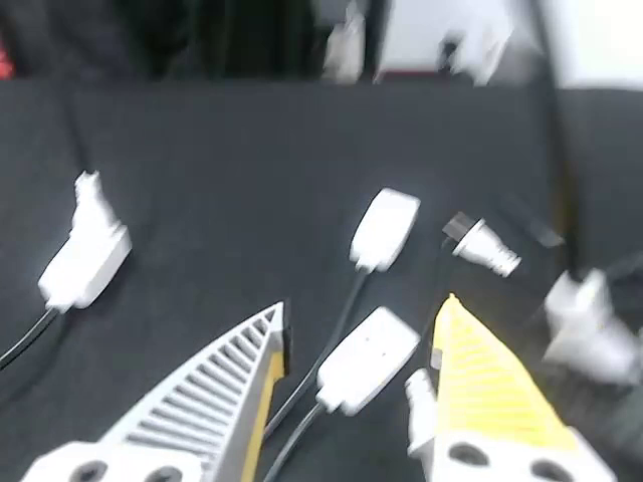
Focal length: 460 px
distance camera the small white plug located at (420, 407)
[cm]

about 23.4 cm

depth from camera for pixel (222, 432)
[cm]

about 8.2 cm

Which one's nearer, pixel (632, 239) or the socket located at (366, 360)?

the socket located at (366, 360)

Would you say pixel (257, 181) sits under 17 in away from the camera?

yes

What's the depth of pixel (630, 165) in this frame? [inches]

about 15.7 in

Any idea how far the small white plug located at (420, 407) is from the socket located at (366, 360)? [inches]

about 1.4 in

